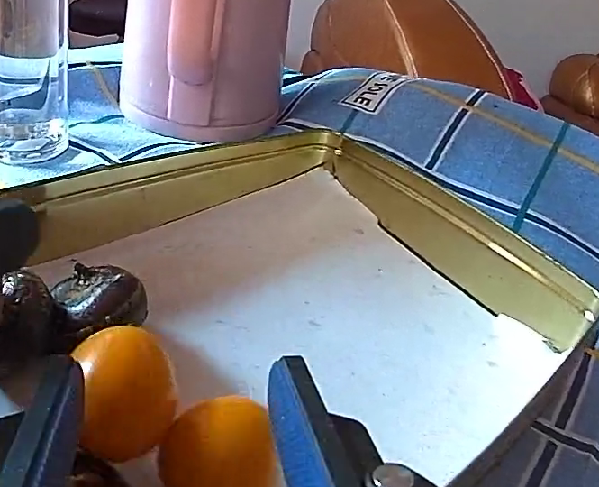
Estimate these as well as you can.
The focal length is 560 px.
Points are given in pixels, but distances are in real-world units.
What distance separates the point at (449, 350) from the point at (65, 118)? A rough figure will do. Tell me briefly. Answer: Somewhere around 29 centimetres.
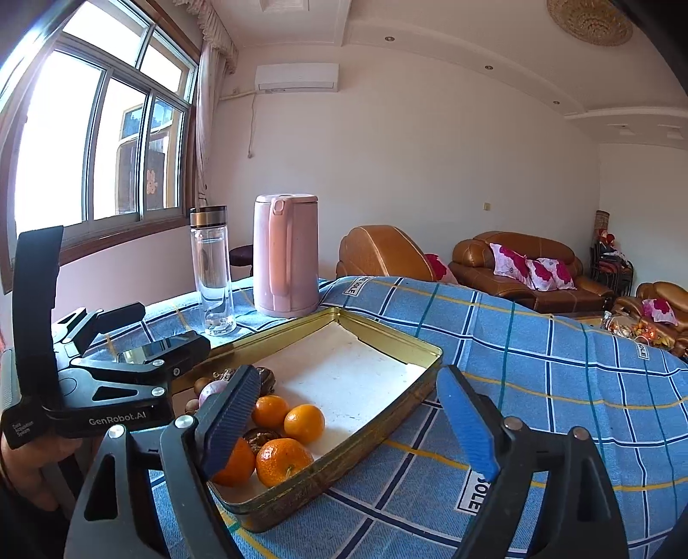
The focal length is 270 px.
What distance separates the point at (548, 396) from the point at (389, 114)? A rough figure will do. Tell me briefly. Answer: Somewhere around 272 centimetres.
